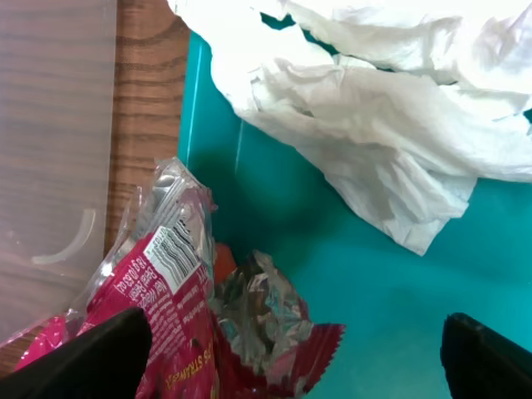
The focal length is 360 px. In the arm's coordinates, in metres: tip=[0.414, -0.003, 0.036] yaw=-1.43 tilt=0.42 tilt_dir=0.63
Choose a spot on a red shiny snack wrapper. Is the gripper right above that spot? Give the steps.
Red shiny snack wrapper: pixel (215, 356)
Where the gripper would land: (315, 283)
Error right in the picture ≈ -0.020 m
Error up in the picture ≈ -0.007 m
Picture right, in the arm's axes = (cos(yaw), sin(yaw)) = (cos(-1.43), sin(-1.43)) = (0.140, -0.990)
Picture up, in the arm's axes = (-sin(yaw), cos(yaw)) = (0.990, 0.140)
Move = error right × picture right + error up × picture up = -0.020 × (0.140, -0.990) + (-0.007) × (0.990, 0.140) = (-0.010, 0.019) m
New position = tip + move = (0.414, -0.003) + (-0.010, 0.019) = (0.404, 0.016) m
Length of the move = √((-0.010)² + 0.019²) = 0.021 m
Lined up (within 0.02 m)? 0.021 ≥ 0.02, so no
